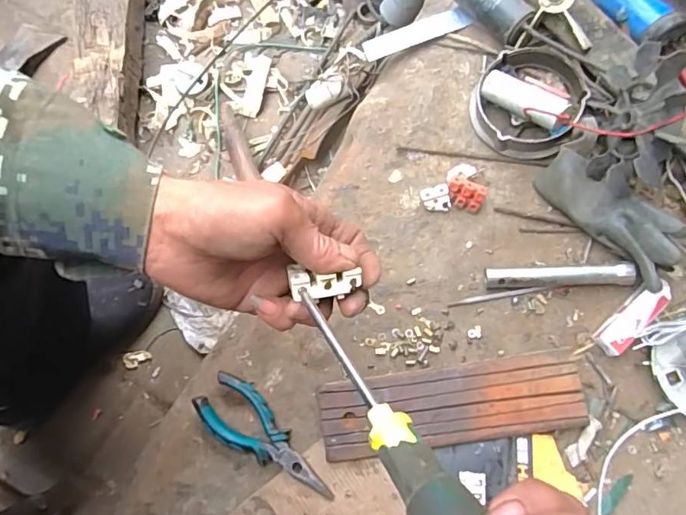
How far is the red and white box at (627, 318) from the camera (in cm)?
53.0
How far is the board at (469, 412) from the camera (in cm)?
50.8
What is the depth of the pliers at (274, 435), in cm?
50.2
